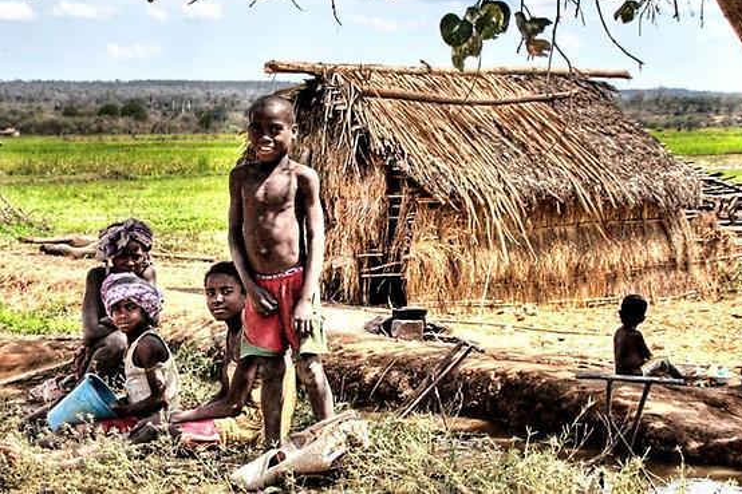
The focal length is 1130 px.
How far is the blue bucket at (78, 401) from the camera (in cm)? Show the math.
Opposite edges: (52, 430), (103, 380)
Actual size ~ 35.7 cm
Size in the image = sqrt((103 - 52)**2 + (430 - 380)**2) = 71 px
Distance from the camera = focal length * actual size / size in the image = 1130 * 35.7 / 71 = 568.2 cm
